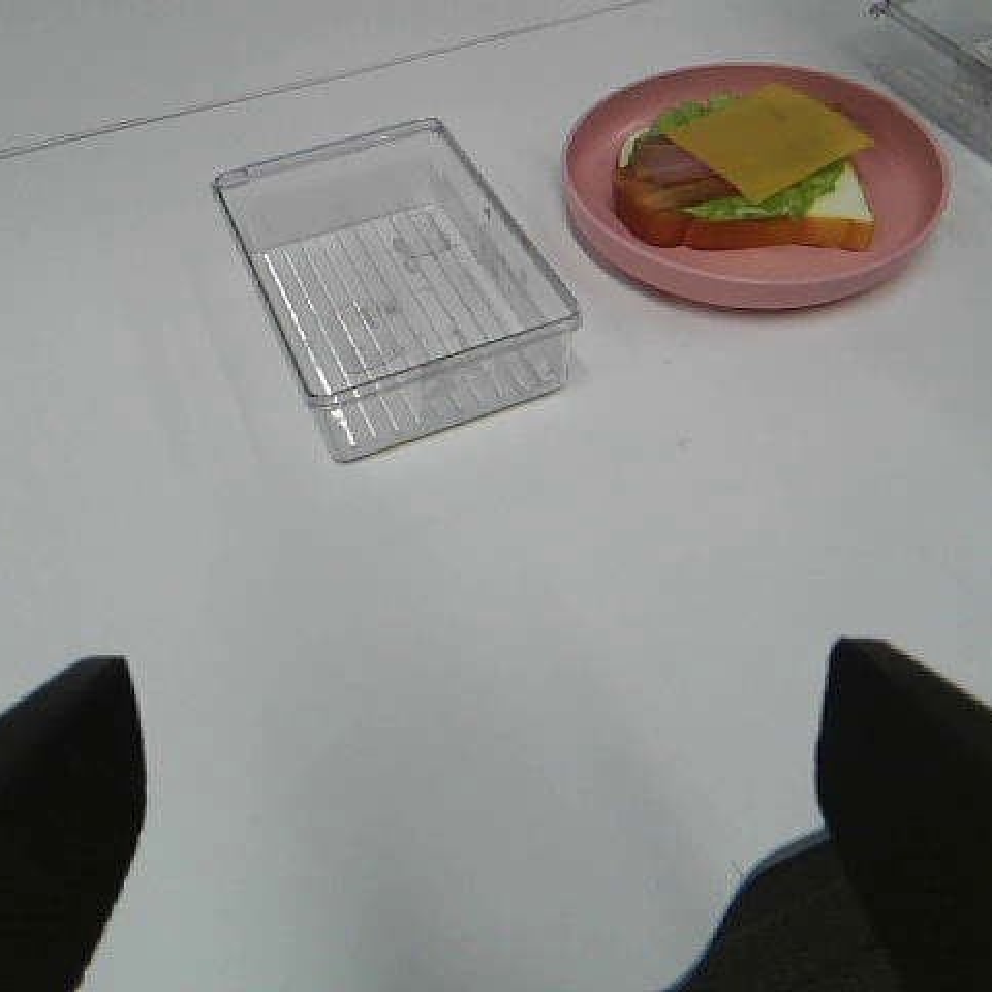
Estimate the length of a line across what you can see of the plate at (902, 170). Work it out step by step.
Real span ≈ 20.3 cm
Edge pixels: (567, 187), (947, 187)
Span in pixels = 947 - 567 = 380 px
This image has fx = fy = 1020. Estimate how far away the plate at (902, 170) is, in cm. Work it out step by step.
Distance from the camera = focal length × real span / span in pixels = 1020 × 20.3 / 380 = 54.5 cm
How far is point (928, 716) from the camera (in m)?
0.097
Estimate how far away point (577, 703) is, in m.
0.391
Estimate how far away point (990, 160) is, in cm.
60.9
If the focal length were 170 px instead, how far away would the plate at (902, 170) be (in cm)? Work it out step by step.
Distance from the camera = focal length × real span / span in pixels = 170 × 20.3 / 380 = 9.1 cm
